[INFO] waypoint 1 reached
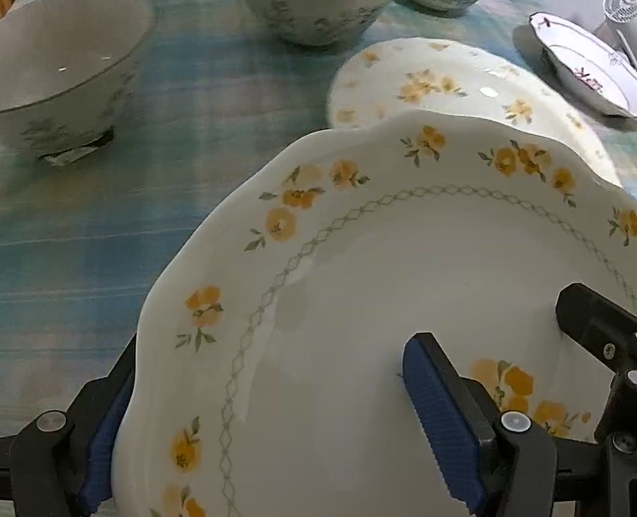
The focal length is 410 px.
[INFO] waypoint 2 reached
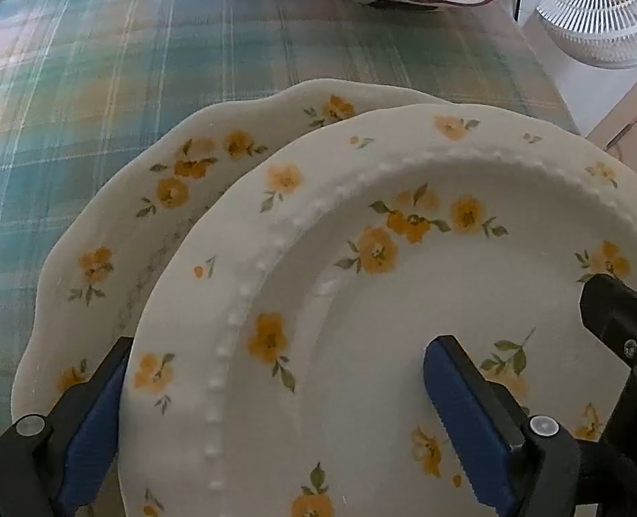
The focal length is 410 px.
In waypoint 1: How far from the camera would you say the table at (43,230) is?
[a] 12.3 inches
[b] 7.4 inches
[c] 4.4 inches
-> b
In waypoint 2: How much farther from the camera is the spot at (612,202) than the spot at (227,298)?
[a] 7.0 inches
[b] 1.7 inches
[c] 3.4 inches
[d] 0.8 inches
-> d
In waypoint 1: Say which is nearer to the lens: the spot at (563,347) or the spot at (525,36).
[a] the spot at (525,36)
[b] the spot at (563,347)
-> b
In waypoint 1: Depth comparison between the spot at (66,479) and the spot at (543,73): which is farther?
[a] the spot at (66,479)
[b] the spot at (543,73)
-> b
